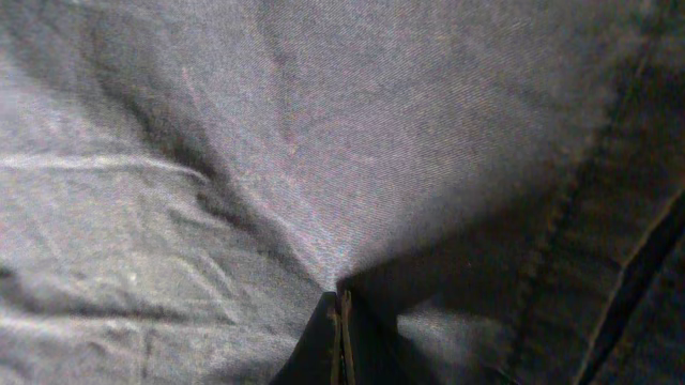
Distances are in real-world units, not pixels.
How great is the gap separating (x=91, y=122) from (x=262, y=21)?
0.07 metres

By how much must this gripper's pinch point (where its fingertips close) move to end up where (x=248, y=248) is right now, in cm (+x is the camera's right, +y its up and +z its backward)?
(-2.7, 1.7, -1.1)

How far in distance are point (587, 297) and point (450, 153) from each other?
0.04 metres

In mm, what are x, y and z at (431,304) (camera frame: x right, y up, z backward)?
(23, -29, -87)

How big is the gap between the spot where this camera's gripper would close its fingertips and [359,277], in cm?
1.3

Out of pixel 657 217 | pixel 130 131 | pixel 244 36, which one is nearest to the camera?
pixel 657 217

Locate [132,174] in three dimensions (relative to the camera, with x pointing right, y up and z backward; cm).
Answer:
(-6.8, 0.5, -11.4)

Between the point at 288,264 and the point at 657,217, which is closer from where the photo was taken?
the point at 657,217

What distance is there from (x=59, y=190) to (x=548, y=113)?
0.15m

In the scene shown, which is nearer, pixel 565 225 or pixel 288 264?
pixel 565 225

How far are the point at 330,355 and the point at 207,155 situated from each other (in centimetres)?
7.1

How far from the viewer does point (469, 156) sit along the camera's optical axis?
8.0 centimetres

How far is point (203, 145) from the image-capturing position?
0.11m

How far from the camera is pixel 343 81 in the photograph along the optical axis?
0.08m

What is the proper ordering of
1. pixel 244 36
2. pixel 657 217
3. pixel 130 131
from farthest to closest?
pixel 130 131, pixel 244 36, pixel 657 217

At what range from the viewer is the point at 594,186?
7.1 cm

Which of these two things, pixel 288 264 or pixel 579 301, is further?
pixel 288 264

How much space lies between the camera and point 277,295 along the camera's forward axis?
106 mm

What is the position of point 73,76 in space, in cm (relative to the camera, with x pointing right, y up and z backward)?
(-8.8, 3.8, -11.3)

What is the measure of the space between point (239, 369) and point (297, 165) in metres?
0.07

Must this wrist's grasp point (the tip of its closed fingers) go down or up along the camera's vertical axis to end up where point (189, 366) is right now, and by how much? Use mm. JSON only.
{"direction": "down", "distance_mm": 27}

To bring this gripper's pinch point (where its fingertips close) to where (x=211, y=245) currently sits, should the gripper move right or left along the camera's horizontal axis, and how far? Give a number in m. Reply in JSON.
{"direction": "left", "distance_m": 0.040}

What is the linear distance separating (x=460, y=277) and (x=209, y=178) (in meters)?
0.08

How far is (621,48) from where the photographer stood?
6.2cm

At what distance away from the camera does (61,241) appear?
0.421 feet

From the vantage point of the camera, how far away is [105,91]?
0.366ft

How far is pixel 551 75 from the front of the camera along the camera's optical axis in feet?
0.23
